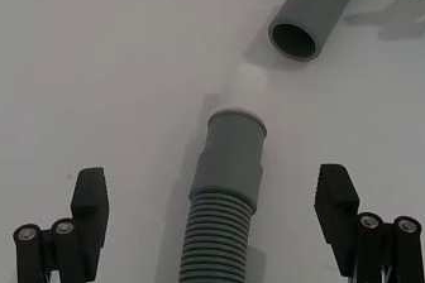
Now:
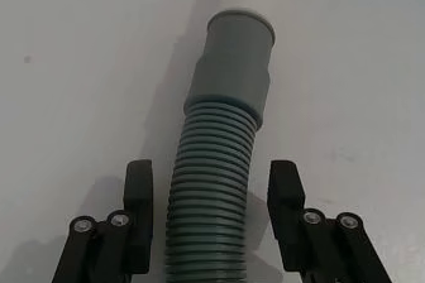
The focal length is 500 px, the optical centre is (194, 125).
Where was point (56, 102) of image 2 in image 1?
hidden
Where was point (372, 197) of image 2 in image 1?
hidden
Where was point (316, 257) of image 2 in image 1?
on the gripper
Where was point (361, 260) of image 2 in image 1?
on the gripper
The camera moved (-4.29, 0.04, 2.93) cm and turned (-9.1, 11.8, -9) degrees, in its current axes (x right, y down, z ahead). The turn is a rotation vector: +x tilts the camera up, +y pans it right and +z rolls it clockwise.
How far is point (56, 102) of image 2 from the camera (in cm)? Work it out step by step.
Match in image 1: hidden, so can't triangulate
Estimated depth: about 18.9 cm
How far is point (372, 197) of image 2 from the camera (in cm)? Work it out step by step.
Match in image 1: hidden, so can't triangulate
Estimated depth: about 18.8 cm
